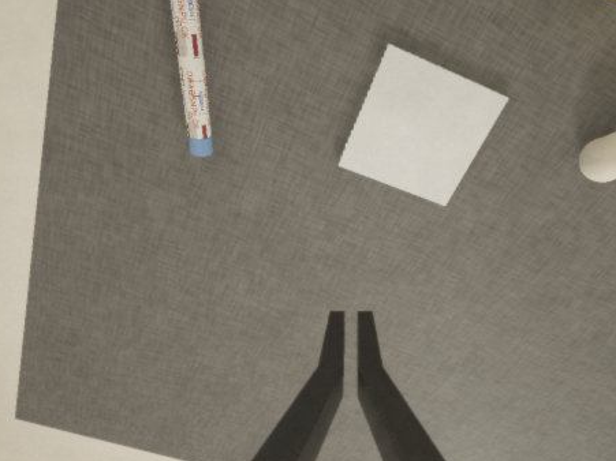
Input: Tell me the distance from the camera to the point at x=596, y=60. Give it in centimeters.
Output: 27.4 cm
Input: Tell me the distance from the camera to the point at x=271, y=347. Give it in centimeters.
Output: 44.3 cm
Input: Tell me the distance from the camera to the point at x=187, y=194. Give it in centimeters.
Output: 35.9 cm
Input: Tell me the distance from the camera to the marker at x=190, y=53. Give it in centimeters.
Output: 28.7 cm
